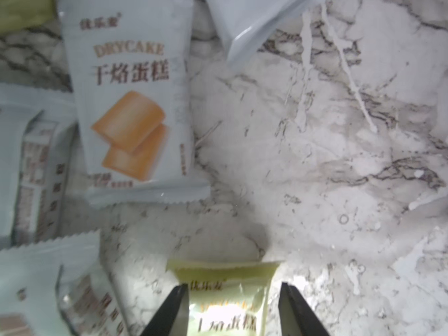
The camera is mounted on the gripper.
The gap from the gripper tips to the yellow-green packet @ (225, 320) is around 0.7 in.
